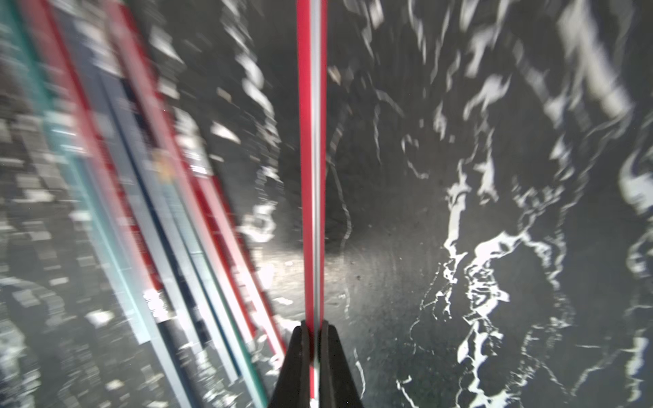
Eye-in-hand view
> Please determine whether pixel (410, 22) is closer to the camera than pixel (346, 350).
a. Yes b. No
a
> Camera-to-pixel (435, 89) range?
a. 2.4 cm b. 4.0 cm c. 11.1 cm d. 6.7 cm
c
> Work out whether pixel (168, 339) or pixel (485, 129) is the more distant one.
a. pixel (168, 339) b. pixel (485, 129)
a
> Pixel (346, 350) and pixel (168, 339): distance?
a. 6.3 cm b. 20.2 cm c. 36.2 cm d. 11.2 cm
d
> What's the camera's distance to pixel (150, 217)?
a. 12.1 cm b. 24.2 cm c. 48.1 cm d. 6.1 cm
a
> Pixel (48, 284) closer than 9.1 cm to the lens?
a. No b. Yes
a
